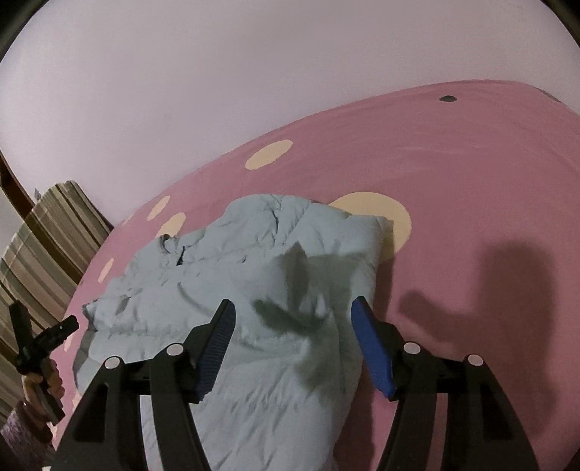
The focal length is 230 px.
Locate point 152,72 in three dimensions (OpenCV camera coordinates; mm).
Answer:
(-395, -476, 457)

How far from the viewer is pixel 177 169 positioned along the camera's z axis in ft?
2.31

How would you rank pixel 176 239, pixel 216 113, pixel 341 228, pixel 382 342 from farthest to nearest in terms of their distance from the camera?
pixel 216 113 → pixel 176 239 → pixel 341 228 → pixel 382 342

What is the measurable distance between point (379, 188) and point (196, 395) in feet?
0.84

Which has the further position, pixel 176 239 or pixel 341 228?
pixel 176 239

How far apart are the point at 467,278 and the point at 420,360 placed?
11.8cm

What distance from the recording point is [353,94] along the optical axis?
0.48 metres

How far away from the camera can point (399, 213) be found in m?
0.21

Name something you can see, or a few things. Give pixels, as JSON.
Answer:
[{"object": "jacket", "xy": [261, 278]}]

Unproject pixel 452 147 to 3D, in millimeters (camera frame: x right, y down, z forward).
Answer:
(215, -120, 237)

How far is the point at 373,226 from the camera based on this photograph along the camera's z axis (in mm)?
190

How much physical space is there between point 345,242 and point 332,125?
1.075 feet

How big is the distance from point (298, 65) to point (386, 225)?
466 millimetres

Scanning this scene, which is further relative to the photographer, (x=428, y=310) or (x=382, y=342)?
(x=428, y=310)

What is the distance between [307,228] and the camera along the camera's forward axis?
0.23m

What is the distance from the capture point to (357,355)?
13.3 cm

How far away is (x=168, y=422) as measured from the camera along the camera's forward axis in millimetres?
39

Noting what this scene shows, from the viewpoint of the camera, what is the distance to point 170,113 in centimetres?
55.7
